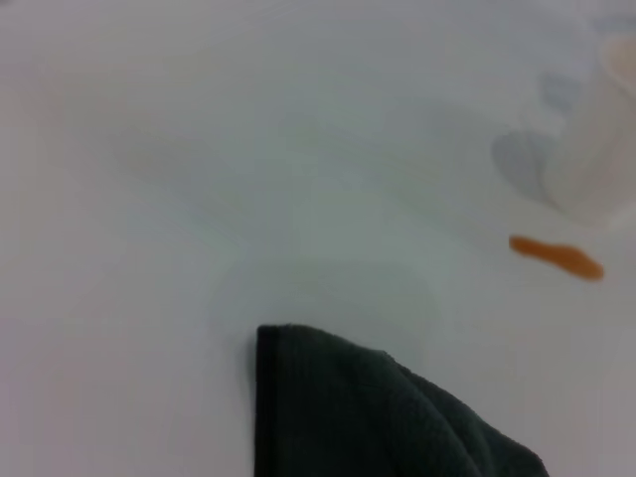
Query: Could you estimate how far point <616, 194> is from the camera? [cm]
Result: ~32.5 cm
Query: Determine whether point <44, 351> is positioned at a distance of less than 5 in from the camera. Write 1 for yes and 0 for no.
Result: 0
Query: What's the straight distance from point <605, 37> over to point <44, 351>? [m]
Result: ~0.507 m
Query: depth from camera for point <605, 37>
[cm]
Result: ~52.1 cm
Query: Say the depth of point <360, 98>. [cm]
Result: ~37.4 cm
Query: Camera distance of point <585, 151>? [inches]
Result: ~12.5 in
